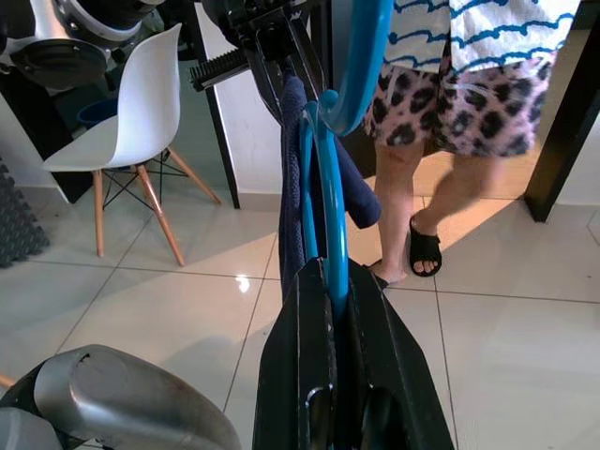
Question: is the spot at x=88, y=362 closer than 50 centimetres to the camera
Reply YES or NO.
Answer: YES

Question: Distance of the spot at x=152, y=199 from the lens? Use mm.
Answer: Around 1136 millimetres

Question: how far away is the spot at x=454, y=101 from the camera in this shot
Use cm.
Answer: Around 75.4 centimetres

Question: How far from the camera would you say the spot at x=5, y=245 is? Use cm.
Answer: Around 134.7 centimetres

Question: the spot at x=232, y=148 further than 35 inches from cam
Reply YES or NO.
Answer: YES

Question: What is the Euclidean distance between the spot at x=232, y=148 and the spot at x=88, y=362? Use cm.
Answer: Around 107.0 centimetres

